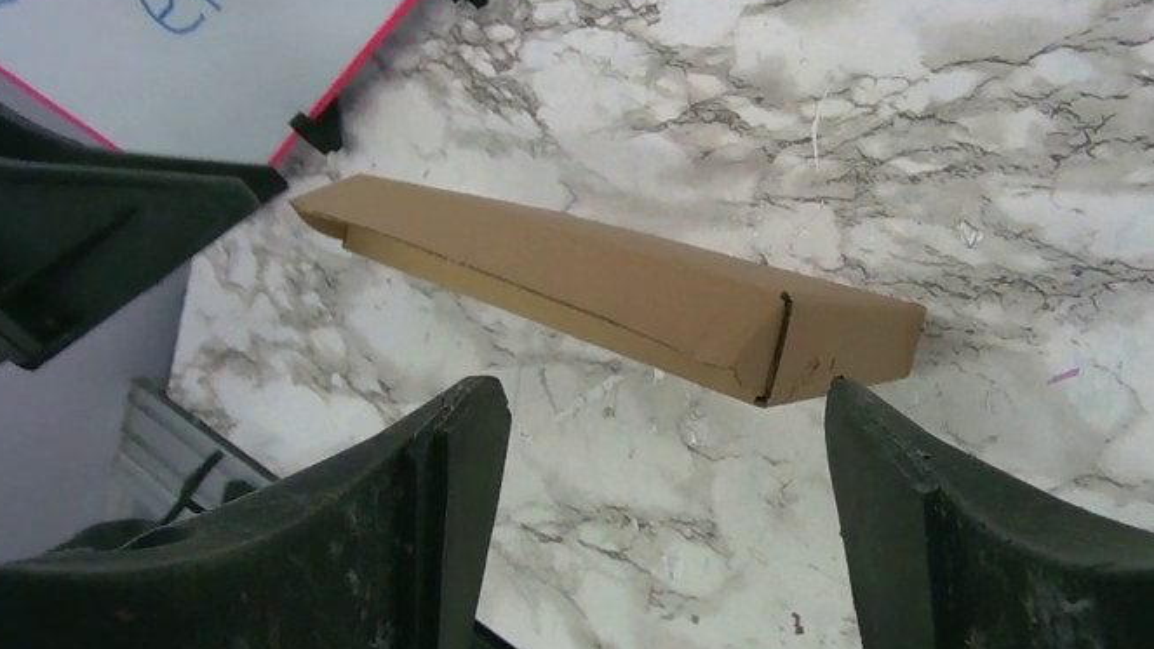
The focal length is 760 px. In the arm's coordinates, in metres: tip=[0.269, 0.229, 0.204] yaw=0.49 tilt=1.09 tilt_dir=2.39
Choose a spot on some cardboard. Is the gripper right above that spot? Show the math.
Cardboard: at (744, 327)
Where the gripper would land: (928, 389)
Gap right in the picture: about -0.006 m
Gap up in the picture: about 0.017 m
Picture right, in the arm's axes = (cos(yaw), sin(yaw)) = (cos(0.49), sin(0.49)) = (0.882, 0.471)
Picture up, in the arm's axes = (-sin(yaw), cos(yaw)) = (-0.471, 0.882)
Move = gap right * picture right + gap up * picture up = -0.006 * (0.882, 0.471) + 0.017 * (-0.471, 0.882) = (-0.013, 0.012) m
New position = tip + move = (0.269, 0.229) + (-0.013, 0.012) = (0.256, 0.241) m
Distance to move = sqrt((-0.013)^2 + 0.012^2) = 0.018 m
Lined up (within 0.02 m)? 0.018 < 0.02, so yes
